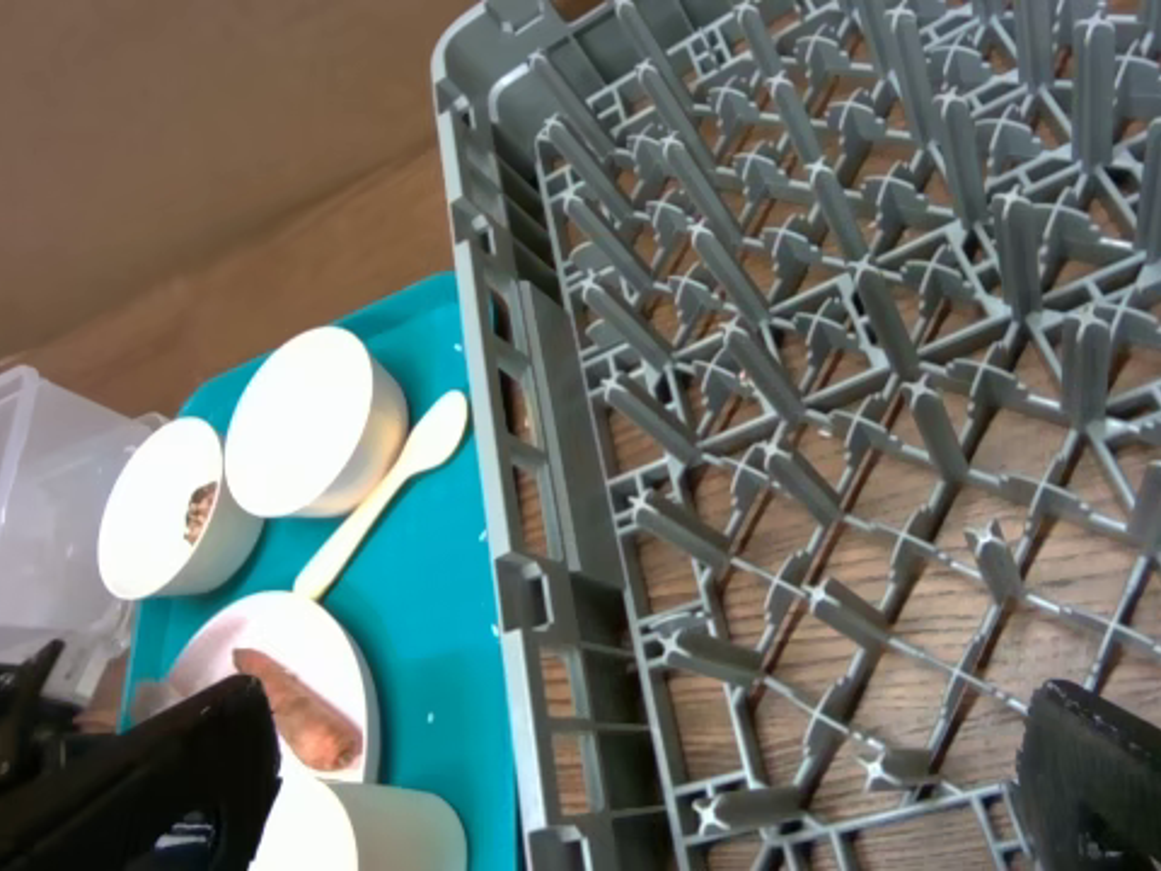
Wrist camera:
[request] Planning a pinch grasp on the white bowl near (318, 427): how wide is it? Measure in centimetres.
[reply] 11.7 centimetres
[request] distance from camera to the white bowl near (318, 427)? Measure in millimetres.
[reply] 462 millimetres
